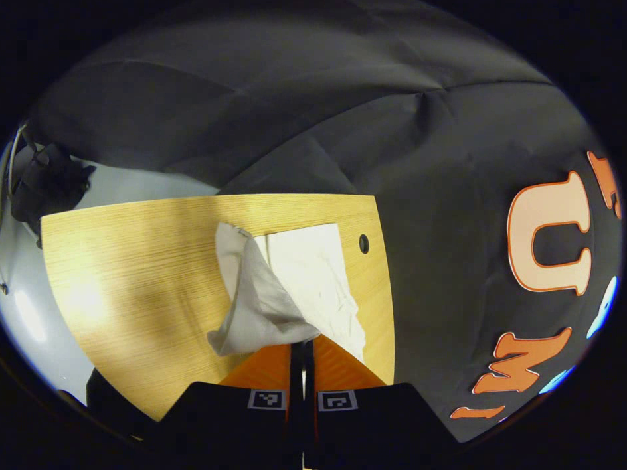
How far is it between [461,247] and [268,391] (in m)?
0.591

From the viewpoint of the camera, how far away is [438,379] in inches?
19.14

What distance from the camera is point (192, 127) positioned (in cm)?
48.8

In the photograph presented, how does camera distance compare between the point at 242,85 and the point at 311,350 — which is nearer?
the point at 311,350

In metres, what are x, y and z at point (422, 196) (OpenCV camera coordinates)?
(0.304, -0.124, 0.528)

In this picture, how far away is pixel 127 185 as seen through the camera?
25.71 inches

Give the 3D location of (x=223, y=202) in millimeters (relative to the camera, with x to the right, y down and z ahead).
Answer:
(-138, -57, 304)

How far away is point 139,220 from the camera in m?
0.202

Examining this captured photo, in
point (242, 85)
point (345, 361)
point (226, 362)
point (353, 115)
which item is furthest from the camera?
point (353, 115)

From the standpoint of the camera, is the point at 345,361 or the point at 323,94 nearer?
the point at 345,361

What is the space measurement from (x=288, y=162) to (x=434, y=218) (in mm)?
484

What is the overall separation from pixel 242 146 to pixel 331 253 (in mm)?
510

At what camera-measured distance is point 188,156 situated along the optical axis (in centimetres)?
65.2

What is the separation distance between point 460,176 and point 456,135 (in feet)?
0.403

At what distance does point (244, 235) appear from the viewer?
0.290 metres

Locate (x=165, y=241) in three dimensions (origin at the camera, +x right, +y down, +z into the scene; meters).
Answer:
(-0.190, 0.009, 0.225)

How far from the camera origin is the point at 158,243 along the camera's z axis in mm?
218

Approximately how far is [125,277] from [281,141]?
0.626m

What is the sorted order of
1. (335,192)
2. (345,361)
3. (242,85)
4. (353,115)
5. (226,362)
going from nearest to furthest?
1. (345,361)
2. (226,362)
3. (242,85)
4. (353,115)
5. (335,192)

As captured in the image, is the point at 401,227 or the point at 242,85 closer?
the point at 242,85

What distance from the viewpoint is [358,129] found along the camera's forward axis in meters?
0.529

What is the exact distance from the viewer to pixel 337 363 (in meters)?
0.091

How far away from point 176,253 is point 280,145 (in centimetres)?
56.5
